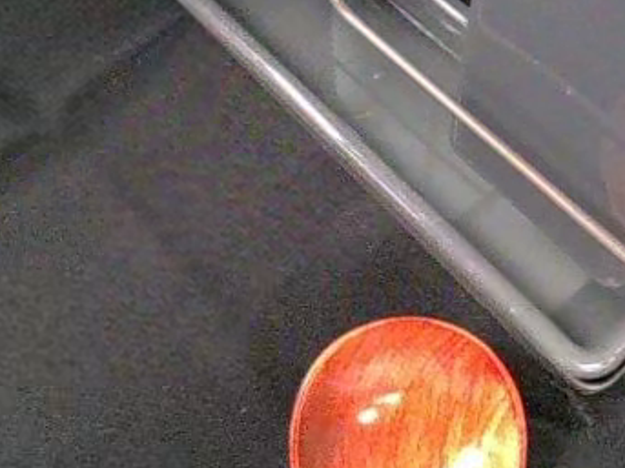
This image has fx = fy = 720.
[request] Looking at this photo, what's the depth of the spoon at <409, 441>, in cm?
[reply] 19.1 cm
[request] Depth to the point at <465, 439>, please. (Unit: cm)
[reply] 18.6 cm
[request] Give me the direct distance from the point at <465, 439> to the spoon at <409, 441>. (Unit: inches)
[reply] 0.6 in
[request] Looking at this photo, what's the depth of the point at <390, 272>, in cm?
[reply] 22.1 cm
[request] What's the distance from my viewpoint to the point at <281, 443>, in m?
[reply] 0.207 m
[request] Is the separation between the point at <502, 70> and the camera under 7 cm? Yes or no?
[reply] no
